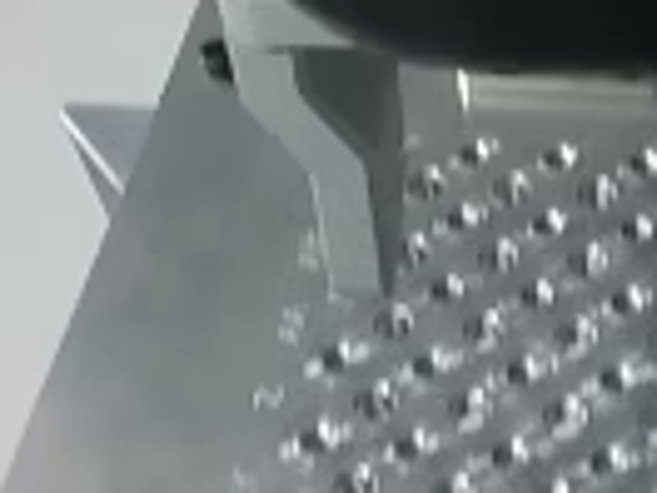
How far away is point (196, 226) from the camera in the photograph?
1.172 feet

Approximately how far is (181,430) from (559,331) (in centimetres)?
8.1

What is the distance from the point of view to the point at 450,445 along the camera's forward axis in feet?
1.011

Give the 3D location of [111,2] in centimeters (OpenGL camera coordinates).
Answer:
(-20.0, 22.9, -145.3)

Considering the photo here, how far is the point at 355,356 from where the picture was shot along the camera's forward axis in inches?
12.88

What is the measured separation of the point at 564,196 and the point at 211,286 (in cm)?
8.2

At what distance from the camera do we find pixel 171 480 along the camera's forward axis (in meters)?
0.316

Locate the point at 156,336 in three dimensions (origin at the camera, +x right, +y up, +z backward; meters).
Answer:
(-0.037, -0.019, -0.340)

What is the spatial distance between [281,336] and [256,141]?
5.8 cm

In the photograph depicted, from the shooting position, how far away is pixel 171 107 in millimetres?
382

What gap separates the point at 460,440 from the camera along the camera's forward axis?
309mm

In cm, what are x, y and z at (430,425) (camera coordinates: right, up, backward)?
(2.1, -3.7, -31.2)

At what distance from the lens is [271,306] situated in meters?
0.339

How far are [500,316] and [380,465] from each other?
1.68 inches

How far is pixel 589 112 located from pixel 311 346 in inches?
3.51

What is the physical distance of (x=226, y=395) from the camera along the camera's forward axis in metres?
0.326

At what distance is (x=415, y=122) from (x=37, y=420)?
0.110 metres

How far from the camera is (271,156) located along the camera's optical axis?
1.202 feet
